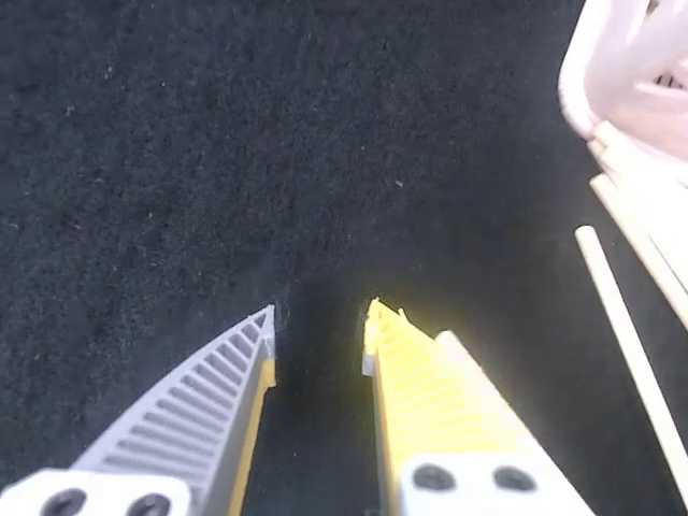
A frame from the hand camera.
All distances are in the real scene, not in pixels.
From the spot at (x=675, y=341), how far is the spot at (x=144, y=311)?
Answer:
I get 16.9 cm.
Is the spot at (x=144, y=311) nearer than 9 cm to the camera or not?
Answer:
no
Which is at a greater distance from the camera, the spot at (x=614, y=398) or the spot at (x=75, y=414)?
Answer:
My answer is the spot at (x=614, y=398).
